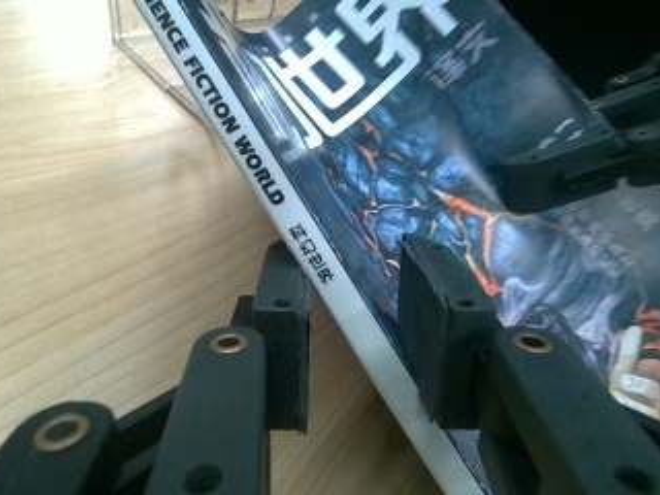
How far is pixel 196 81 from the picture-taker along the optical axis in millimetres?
90

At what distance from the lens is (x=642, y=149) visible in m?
0.160

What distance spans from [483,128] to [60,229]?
19.3 cm

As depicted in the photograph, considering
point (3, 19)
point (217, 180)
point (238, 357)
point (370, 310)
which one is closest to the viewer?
point (238, 357)

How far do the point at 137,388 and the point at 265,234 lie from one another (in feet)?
0.326

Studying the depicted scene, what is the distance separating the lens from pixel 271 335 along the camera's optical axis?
76mm

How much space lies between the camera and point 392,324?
0.332 ft

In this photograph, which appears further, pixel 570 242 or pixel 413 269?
pixel 570 242

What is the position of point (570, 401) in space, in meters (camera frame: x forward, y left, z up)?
(0.059, -0.031, -0.020)

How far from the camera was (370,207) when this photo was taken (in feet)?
0.575

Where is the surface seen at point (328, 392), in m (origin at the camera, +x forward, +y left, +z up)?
(0.179, 0.001, -0.058)

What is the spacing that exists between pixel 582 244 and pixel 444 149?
6.7 centimetres

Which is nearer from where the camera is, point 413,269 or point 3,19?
point 413,269

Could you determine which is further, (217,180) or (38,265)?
(217,180)

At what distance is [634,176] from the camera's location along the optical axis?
16.5 cm

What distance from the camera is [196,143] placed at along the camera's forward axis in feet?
0.879

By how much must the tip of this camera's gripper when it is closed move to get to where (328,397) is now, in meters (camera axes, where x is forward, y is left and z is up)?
(0.063, 0.005, -0.052)

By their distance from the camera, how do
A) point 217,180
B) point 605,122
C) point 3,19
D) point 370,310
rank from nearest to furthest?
point 370,310 → point 605,122 → point 217,180 → point 3,19

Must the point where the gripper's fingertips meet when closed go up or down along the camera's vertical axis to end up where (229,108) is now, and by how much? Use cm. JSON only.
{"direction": "up", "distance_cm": 3.6}

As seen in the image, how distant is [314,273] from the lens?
9.1cm

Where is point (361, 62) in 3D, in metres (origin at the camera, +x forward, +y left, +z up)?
(0.191, -0.013, 0.079)

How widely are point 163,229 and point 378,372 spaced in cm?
15.9

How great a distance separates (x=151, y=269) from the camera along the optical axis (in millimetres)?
200

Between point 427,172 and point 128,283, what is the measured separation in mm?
136

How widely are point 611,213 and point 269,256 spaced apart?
0.502 feet

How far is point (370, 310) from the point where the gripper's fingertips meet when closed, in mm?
23

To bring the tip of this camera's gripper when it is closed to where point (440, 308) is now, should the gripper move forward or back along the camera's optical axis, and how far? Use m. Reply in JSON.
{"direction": "back", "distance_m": 0.034}
